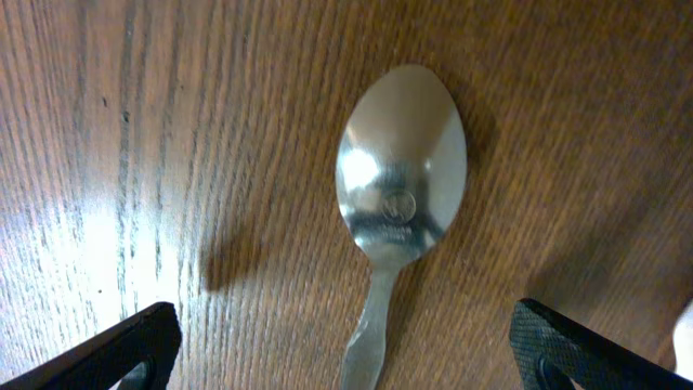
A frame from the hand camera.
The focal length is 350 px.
(1) Compare the depth of pixel (510, 315) and pixel (546, 34); which is closer to the camera?
Solution: Pixel (546, 34)
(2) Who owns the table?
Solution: Can't tell from the photo
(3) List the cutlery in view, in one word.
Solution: Spoon
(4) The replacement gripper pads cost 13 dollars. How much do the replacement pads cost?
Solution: The replacement pads cost 13 dollars.
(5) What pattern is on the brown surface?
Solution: Streaky wood grain
(6) Check whether the distance from the camera to the wooden table @ (164, 130) exceeds 2.6 inches.
Solution: Yes
(7) Find the depth of pixel (135, 349). Round it.
Solution: Approximately 3 inches
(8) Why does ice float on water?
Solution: Ice floats because it is less dense than liquid water.
(9) Quick one: depth of the metal spoon @ (401, 163)? Round it.
Solution: Approximately 3 inches
